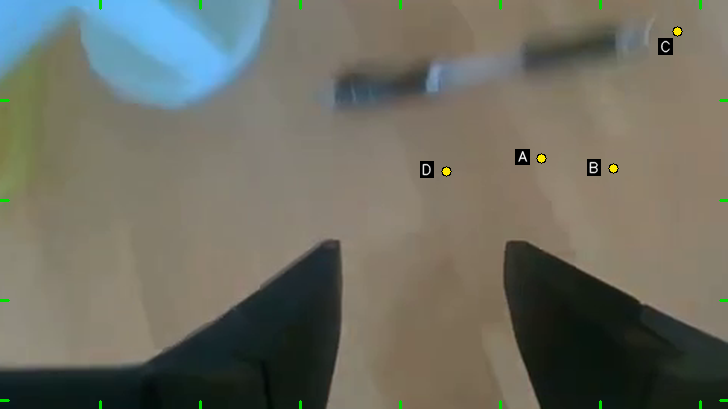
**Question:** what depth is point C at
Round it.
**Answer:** The distance between the lens and point C is 20 centimetres.

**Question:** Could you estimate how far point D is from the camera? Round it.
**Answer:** From the viewpoint of this photo, point D is 21 centimetres away.

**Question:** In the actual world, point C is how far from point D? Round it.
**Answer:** The real-world distance between point C and point D is approximately 12 centimetres.

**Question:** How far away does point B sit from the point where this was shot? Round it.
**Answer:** Point B appears at a camera distance of 20 centimetres.

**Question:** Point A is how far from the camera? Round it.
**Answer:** The camera is separated from point A by 21 centimetres.

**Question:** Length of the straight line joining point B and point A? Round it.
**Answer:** Point A lies at a distance from point B of about 3 centimetres.

